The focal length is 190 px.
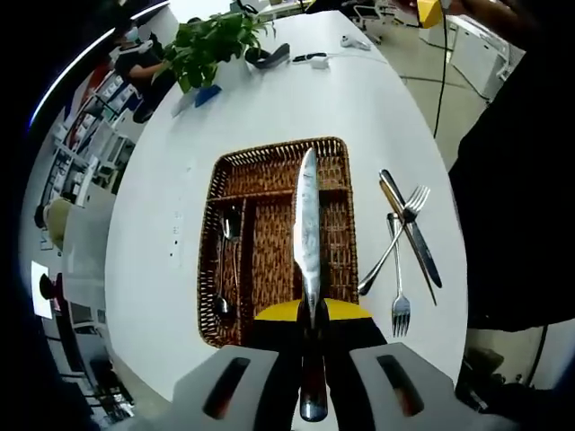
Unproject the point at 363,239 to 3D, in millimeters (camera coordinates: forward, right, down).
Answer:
(286, 89, 28)

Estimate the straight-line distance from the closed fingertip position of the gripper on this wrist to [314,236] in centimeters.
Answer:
4.1

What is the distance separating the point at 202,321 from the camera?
0.849 feet

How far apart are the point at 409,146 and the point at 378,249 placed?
0.216 meters

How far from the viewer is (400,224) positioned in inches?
10.98

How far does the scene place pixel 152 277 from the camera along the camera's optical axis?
35.4cm

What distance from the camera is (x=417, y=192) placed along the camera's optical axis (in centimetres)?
28.7

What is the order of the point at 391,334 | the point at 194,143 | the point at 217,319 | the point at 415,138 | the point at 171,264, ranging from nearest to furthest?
the point at 391,334
the point at 217,319
the point at 415,138
the point at 171,264
the point at 194,143

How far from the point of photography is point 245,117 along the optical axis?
43.1 cm

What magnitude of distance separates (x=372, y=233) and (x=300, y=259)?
0.641ft

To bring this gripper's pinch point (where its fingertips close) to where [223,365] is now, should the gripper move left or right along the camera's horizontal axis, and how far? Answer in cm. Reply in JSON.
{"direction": "left", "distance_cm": 2.8}

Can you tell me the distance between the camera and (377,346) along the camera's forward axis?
0.061 meters

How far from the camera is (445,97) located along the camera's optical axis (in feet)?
3.771

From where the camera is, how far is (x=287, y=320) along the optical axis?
87mm

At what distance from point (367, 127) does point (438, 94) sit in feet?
5.671

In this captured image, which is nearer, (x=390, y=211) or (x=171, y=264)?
(x=390, y=211)

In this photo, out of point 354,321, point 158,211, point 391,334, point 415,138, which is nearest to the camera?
point 354,321

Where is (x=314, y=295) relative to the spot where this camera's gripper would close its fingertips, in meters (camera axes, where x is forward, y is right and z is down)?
(-0.016, 0.007, -0.006)

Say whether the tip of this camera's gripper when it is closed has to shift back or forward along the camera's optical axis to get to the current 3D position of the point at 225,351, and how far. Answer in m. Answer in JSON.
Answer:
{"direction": "back", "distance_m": 0.066}

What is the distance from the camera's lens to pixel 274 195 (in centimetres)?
29.3

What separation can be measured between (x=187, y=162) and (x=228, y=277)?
1.154ft

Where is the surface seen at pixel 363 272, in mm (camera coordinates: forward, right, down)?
(271, 87, 77)

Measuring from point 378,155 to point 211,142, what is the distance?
16.29 inches

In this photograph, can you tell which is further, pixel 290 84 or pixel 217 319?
pixel 290 84

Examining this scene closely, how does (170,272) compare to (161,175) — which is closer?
(170,272)

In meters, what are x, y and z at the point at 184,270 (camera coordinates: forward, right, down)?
(0.337, -0.260, 0.106)

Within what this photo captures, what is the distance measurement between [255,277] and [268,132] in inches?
12.26
